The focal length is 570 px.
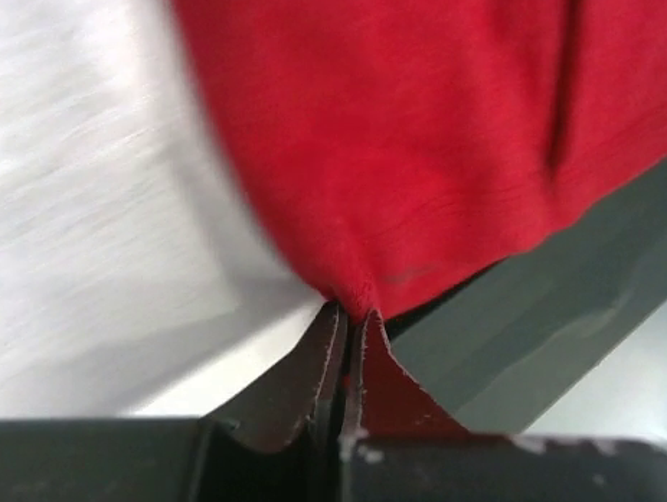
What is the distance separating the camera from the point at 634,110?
20.9 centimetres

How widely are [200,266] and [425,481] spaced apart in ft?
0.360

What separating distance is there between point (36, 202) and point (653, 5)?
201 millimetres

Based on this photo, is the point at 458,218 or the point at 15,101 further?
the point at 458,218

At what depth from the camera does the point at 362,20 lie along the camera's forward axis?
0.427ft

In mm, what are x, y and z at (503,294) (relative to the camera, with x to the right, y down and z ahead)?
(69, 18, 225)

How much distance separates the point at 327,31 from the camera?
4.97 inches

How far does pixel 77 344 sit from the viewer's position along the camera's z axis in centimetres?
12.5

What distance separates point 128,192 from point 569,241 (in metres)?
0.187

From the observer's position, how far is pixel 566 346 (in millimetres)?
287

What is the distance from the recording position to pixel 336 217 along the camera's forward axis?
0.479ft

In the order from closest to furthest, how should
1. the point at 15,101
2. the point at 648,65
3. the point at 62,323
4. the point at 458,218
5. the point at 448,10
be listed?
the point at 15,101 → the point at 62,323 → the point at 448,10 → the point at 458,218 → the point at 648,65

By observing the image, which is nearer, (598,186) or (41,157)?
(41,157)

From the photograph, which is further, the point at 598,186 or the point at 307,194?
the point at 598,186

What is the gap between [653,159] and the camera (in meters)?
0.231

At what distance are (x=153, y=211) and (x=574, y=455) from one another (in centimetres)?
10.5

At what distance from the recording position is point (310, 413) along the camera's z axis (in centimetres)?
8.0

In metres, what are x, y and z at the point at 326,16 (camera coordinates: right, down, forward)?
(-0.001, -0.051, 0.124)

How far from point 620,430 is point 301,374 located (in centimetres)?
42.5

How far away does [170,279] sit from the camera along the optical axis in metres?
0.131

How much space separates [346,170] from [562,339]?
0.615 ft

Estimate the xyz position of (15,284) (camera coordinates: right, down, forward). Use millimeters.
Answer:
(-61, 7, 111)

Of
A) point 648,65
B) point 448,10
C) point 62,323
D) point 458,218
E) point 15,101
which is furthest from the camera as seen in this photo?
point 648,65
